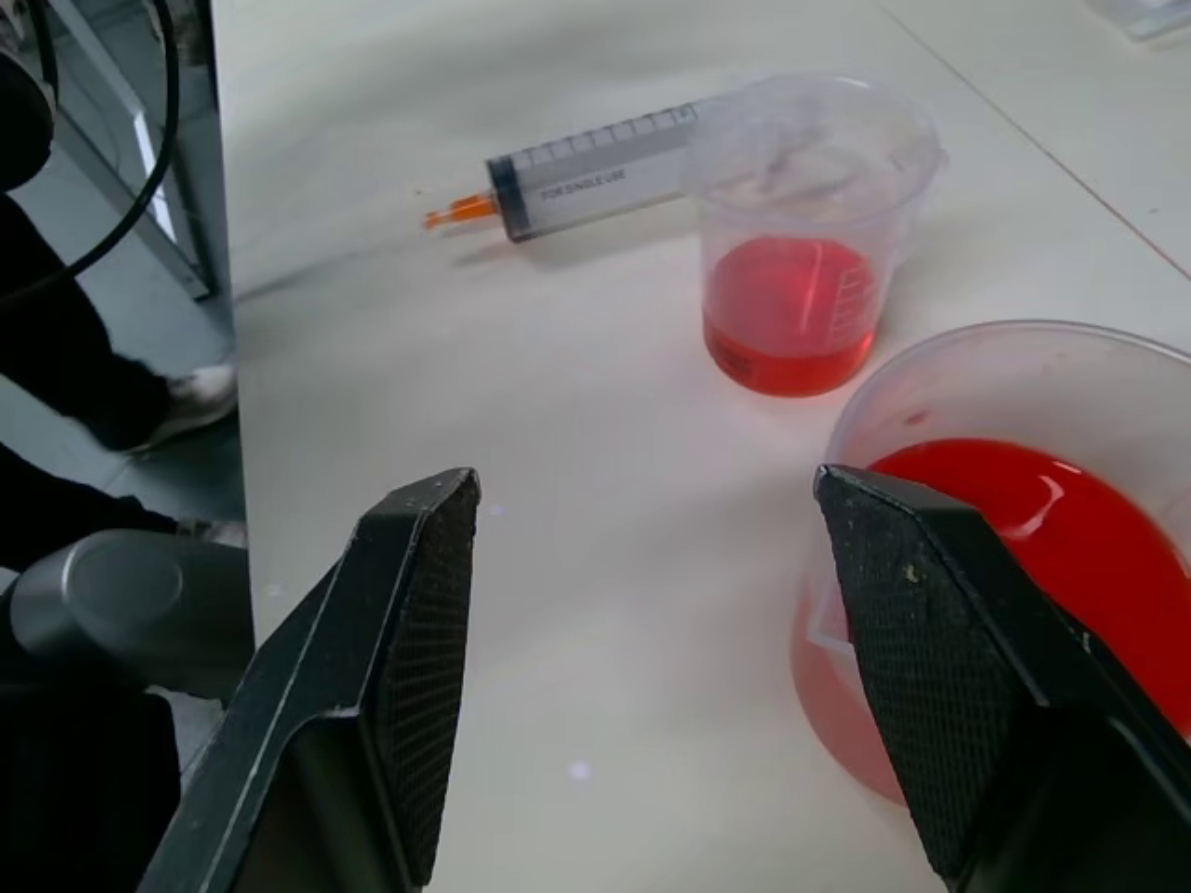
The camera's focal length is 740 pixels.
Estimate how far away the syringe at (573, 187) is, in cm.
32.2
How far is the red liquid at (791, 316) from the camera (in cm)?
26.0
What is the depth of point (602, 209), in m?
0.339
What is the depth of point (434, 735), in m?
0.075
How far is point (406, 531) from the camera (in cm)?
7.4
